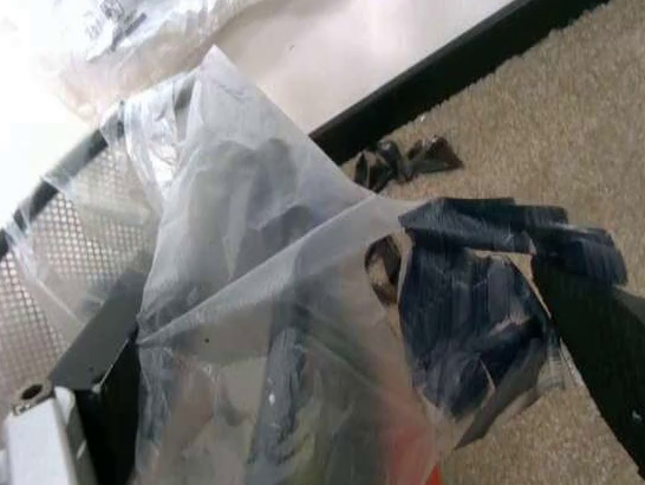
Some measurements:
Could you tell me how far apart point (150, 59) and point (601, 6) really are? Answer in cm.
About 45.4 cm.
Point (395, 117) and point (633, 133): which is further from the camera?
Point (395, 117).
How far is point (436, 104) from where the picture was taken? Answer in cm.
About 45.6 cm.
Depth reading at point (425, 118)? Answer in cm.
About 45.8 cm.
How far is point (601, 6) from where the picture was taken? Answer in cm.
About 39.9 cm.
